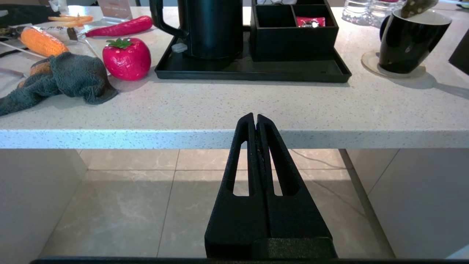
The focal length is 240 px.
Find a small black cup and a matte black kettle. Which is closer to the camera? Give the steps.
Small black cup: pixel (410, 40), depth ≈ 41.7 cm
Matte black kettle: pixel (210, 27), depth ≈ 46.4 cm
Depths: 41.7 < 46.4
Answer: small black cup
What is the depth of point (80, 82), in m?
0.37
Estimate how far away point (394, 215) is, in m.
1.00
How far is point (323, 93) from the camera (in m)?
0.42
